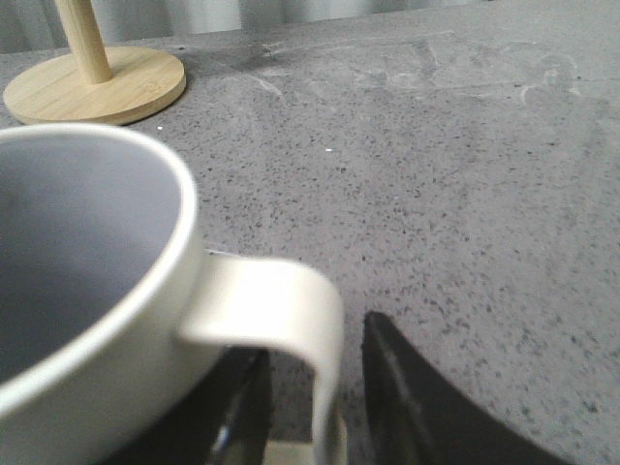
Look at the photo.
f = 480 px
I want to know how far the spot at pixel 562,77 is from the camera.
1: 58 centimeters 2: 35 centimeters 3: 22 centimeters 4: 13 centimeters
2

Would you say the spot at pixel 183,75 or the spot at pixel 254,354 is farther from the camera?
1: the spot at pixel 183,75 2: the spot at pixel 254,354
1

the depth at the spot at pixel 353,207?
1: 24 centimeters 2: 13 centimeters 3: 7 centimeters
1

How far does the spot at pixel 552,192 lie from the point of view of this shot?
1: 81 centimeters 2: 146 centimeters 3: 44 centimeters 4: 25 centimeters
4

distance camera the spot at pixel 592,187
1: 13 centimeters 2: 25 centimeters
2

